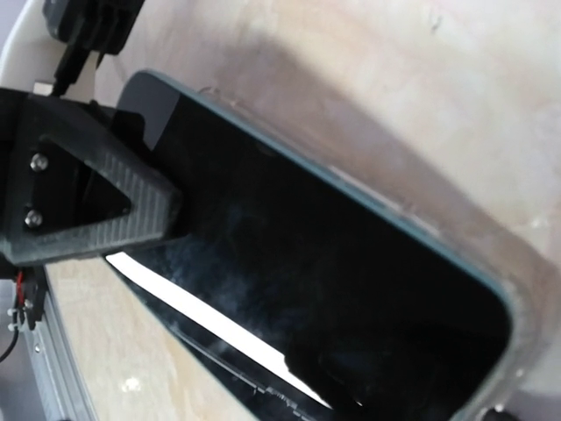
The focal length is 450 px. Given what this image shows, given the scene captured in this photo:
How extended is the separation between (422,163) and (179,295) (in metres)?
0.08

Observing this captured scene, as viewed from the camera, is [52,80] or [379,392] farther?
[52,80]

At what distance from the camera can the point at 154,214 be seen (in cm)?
13.4

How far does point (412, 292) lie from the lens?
0.10 m

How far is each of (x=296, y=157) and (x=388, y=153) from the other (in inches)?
1.10

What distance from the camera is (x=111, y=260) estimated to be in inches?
6.24

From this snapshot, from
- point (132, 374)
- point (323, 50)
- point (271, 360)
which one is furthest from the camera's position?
point (132, 374)

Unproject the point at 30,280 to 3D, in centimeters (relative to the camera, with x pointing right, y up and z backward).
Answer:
(-25.9, -7.3, -43.2)

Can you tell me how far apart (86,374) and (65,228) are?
0.20 metres

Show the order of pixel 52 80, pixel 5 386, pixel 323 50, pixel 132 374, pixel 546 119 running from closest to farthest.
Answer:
pixel 546 119 < pixel 323 50 < pixel 52 80 < pixel 132 374 < pixel 5 386

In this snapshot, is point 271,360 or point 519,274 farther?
point 271,360

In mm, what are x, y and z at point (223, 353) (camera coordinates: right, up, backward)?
(-16, -42, -127)

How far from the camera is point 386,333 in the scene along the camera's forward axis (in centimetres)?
9.8

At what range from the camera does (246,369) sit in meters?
0.12

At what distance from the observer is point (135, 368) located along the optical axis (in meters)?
0.25

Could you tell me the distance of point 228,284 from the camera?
0.415 ft

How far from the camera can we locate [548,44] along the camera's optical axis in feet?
0.29

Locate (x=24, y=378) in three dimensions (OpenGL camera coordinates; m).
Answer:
(-0.314, -0.209, -0.495)

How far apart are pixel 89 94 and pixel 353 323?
0.16 m

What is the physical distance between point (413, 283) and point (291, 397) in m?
0.05

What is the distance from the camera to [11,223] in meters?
0.16

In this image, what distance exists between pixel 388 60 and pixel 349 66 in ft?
0.05

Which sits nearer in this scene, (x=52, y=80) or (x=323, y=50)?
(x=323, y=50)
